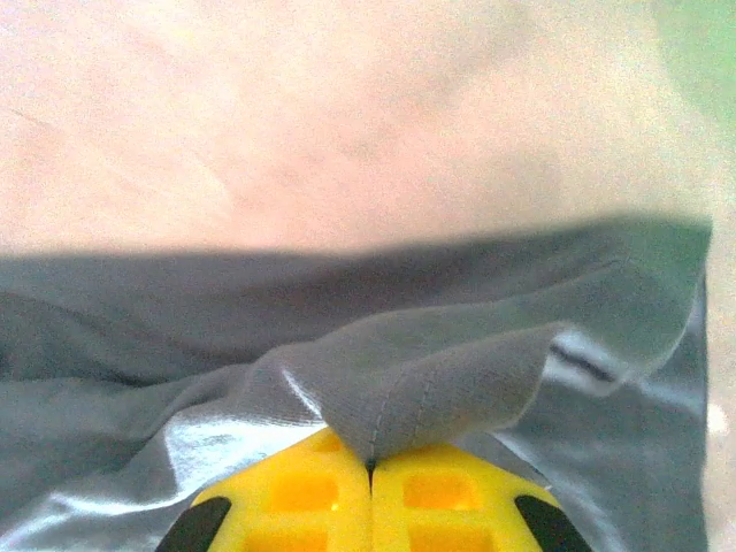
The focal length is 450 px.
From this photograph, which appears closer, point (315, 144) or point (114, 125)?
point (315, 144)

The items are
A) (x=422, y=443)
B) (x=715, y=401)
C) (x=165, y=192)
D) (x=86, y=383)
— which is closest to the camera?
(x=422, y=443)

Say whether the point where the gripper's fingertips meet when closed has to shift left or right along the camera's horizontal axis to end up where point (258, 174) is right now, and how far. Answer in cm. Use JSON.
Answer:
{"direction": "left", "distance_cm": 5.4}

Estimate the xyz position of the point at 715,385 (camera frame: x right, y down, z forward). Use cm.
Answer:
(14.4, 4.4, 18.3)

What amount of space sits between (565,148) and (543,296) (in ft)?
0.20

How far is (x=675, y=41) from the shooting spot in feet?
0.54

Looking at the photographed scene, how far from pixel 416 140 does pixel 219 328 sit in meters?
0.15

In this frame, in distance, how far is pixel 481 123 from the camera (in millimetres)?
190

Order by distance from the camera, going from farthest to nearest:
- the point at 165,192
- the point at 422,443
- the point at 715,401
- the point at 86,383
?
the point at 86,383 → the point at 165,192 → the point at 715,401 → the point at 422,443

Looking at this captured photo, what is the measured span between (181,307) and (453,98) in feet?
0.60

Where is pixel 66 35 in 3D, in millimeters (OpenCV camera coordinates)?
(-162, -133, 245)

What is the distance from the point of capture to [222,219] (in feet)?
0.78

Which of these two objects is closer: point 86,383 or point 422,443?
point 422,443

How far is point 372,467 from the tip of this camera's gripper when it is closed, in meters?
0.02

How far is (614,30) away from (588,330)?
0.12m

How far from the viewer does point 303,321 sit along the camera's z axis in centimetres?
23.6

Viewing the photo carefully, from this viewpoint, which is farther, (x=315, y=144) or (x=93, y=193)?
(x=93, y=193)

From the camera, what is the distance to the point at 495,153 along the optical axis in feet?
0.62

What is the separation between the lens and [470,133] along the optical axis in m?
0.19

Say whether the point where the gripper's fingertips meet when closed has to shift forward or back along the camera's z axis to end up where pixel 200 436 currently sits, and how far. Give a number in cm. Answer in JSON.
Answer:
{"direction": "forward", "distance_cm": 8.9}

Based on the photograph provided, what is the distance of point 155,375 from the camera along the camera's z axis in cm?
26.9

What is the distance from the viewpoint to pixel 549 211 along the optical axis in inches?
7.43

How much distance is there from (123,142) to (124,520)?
0.677ft

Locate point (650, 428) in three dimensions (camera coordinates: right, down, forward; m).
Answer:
(0.122, 0.064, 0.190)

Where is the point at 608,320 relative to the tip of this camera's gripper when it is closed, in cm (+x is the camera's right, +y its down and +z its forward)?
(9.7, -1.8, 8.6)

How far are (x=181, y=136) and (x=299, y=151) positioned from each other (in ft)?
0.23

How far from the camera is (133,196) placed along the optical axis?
253 mm
